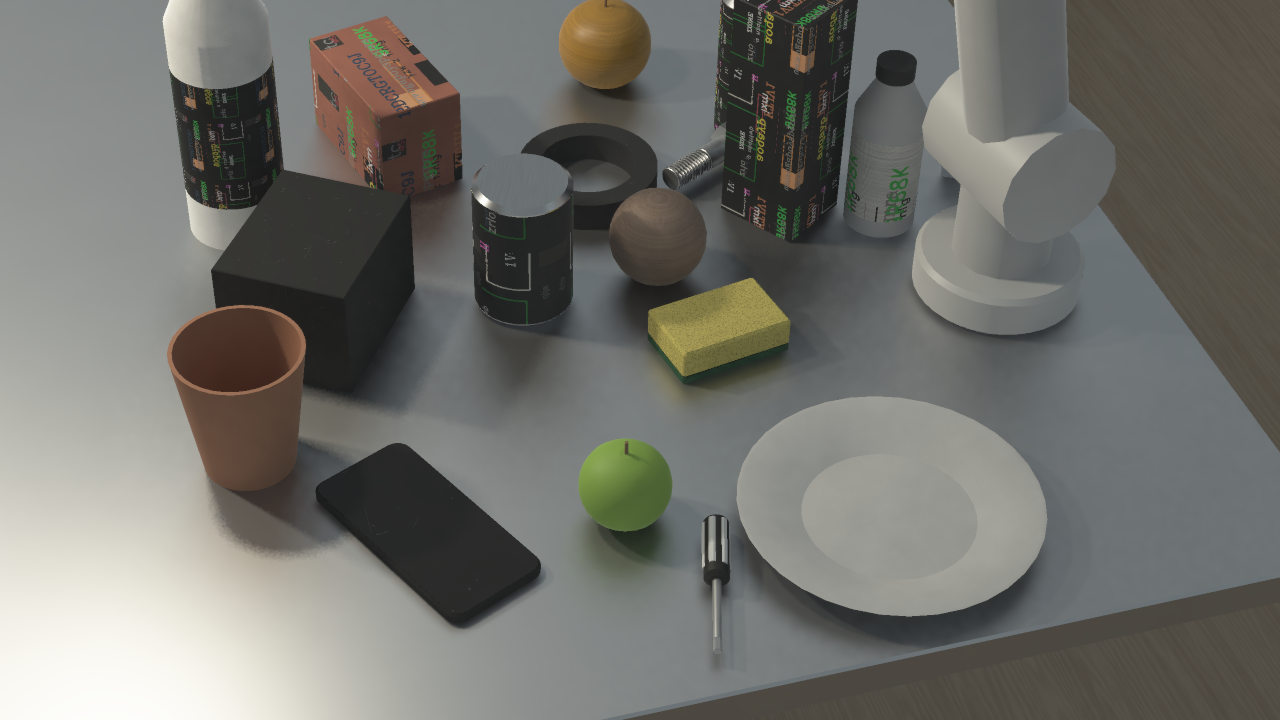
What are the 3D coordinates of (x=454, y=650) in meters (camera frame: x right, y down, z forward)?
(-0.118, 0.185, 1.422)

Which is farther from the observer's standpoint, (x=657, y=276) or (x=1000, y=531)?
(x=657, y=276)

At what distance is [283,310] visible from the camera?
1568 millimetres

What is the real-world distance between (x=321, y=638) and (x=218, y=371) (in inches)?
8.61

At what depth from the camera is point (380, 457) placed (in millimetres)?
1541

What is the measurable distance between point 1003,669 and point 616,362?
2.798 ft

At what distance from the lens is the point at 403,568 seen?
1.463 metres

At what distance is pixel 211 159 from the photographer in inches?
65.50

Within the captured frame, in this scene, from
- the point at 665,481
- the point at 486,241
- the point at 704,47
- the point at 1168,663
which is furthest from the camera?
the point at 1168,663

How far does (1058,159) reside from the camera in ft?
5.165

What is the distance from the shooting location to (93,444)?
155.6 centimetres

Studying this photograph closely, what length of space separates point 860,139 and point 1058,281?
0.185m

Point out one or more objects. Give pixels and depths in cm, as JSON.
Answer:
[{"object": "box", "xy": [324, 269], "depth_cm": 156.6}, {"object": "ball", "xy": [657, 236], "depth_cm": 165.0}]

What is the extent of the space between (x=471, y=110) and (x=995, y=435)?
0.561 m

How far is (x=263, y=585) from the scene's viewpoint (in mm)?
1460

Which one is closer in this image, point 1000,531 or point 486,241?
point 1000,531

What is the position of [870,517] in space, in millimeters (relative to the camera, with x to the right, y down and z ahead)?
(156, 107, 1515)

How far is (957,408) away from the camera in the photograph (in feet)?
5.269
